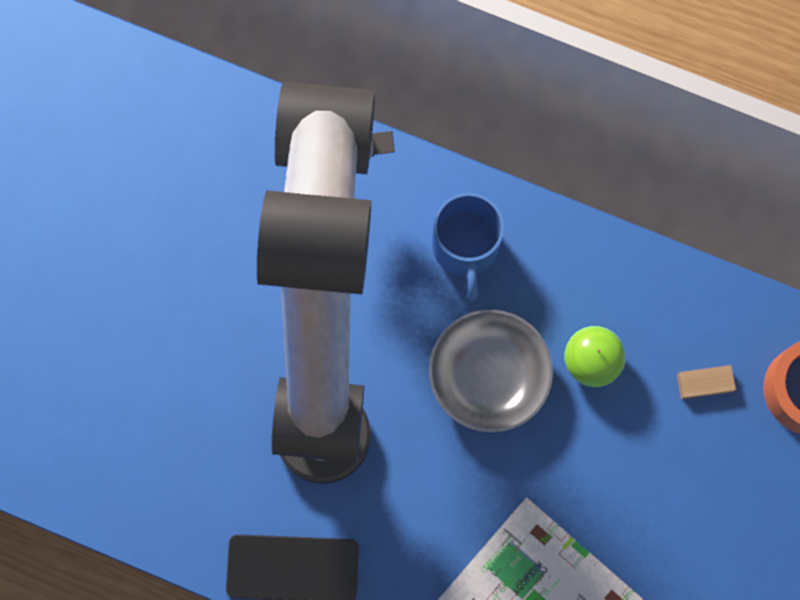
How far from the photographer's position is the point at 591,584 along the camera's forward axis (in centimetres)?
174.5

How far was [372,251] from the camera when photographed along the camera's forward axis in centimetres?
182.9

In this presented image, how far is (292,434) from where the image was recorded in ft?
5.282

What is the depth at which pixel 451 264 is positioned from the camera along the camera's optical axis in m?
1.784

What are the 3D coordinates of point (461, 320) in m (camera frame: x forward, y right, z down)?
(1.775, 0.067, 0.022)

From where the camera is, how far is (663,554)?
1762mm

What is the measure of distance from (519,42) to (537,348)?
33.8 centimetres

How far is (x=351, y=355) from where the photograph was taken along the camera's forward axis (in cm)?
180.4

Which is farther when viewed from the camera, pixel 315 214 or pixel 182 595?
pixel 182 595

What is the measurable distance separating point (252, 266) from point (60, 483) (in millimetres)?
319

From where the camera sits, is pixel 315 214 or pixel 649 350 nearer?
pixel 315 214

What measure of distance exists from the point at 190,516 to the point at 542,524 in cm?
38.4

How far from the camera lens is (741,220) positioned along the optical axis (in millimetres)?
2044

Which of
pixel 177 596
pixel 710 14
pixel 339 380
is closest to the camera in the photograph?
pixel 339 380

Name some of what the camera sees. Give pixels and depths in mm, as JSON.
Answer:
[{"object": "phone", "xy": [292, 568], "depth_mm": 1747}, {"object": "mug", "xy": [467, 237], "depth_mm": 1829}]

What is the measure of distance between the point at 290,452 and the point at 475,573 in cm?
26.7

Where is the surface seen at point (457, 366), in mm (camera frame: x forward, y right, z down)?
(1798, 64, 74)

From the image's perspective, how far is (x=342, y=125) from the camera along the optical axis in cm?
146.5
